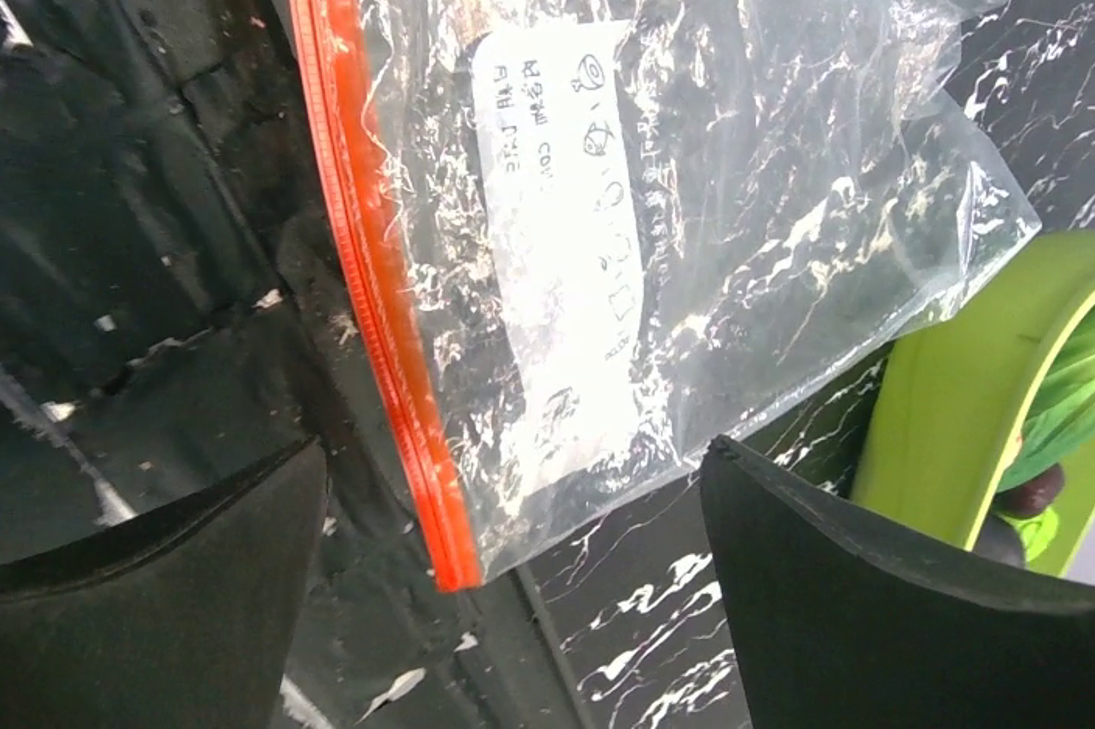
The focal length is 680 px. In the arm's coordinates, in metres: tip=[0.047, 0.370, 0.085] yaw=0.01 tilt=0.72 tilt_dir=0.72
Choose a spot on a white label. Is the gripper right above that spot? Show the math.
White label: pixel (566, 233)
Where the gripper would land: (432, 385)
Gap right in the image ≈ 0.062 m
Gap up in the image ≈ 0.026 m
Image right, in the arm's axes = (cos(yaw), sin(yaw)) = (cos(0.01), sin(0.01)) = (1.000, 0.010)
Image up, in the arm's axes = (-sin(yaw), cos(yaw)) = (-0.010, 1.000)
Move = gap right * image right + gap up * image up = 0.062 * (1.000, 0.010) + 0.026 * (-0.010, 1.000) = (0.062, 0.027) m
Target = tip + move = (0.047, 0.370) + (0.062, 0.027) = (0.109, 0.397) m
Distance to move = sqrt(0.062^2 + 0.027^2) = 0.068 m
Lined up (within 0.02 m)? 0.068 >= 0.02, so no
